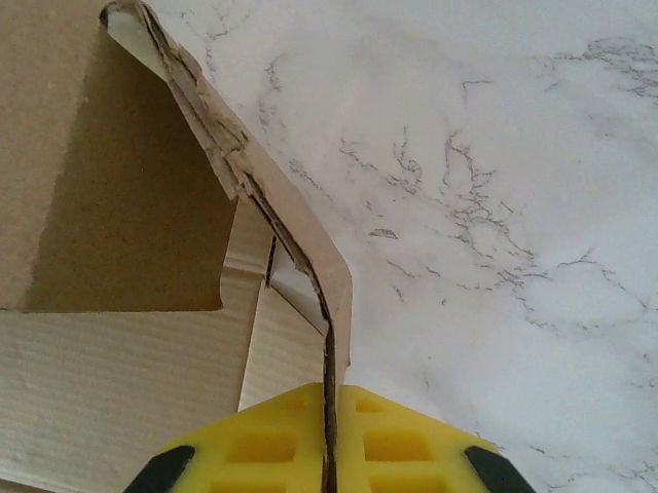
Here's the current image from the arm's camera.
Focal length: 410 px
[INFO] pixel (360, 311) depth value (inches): 9
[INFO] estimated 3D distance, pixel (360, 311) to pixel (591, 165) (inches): 6
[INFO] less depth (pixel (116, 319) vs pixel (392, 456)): pixel (392, 456)
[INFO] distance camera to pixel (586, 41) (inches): 8
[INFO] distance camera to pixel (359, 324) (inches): 9
